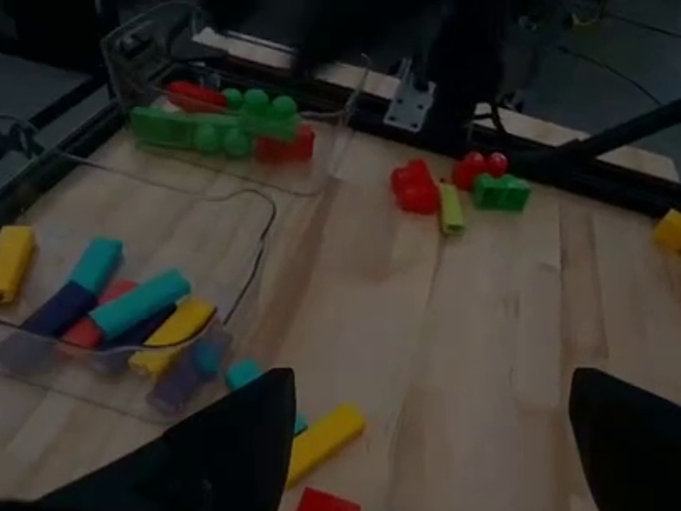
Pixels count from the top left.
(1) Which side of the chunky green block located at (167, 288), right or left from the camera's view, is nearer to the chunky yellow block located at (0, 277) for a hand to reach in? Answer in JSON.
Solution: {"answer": "left"}
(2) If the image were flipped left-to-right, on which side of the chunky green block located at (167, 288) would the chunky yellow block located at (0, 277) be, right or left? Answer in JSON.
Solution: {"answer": "right"}
